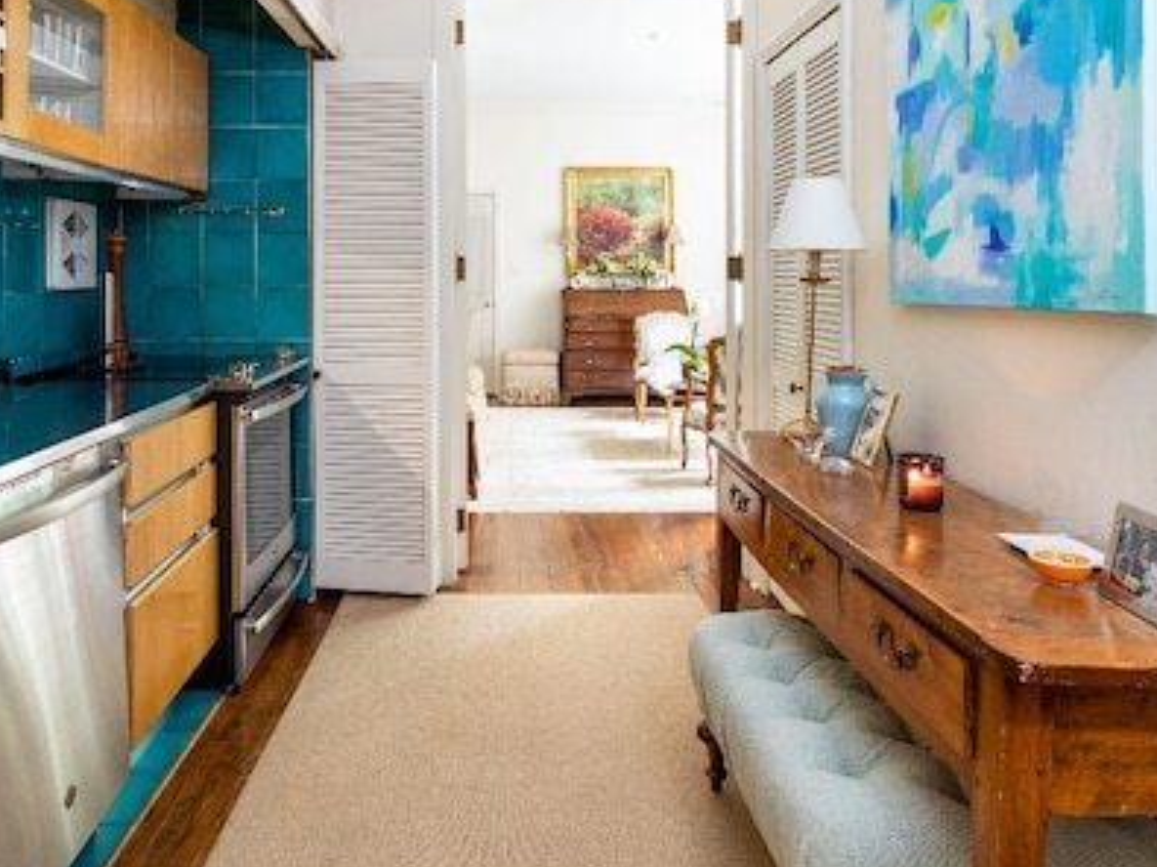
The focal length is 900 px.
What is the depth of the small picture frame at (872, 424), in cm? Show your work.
Edges: (887, 390), (867, 468)
Physical size ≈ 17.9 cm
Apparent size = √((887 - 867)² + (468 - 390)²) = 81 px
Depth = focal length · physical size / apparent size = 900 · 17.9 / 81 = 198.9 cm
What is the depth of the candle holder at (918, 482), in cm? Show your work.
Edges: (921, 452), (921, 512)
Physical size ≈ 11.1 cm
Apparent size = 512 - 452 = 60 px
Depth = focal length · physical size / apparent size = 900 · 11.1 / 60 = 166.5 cm
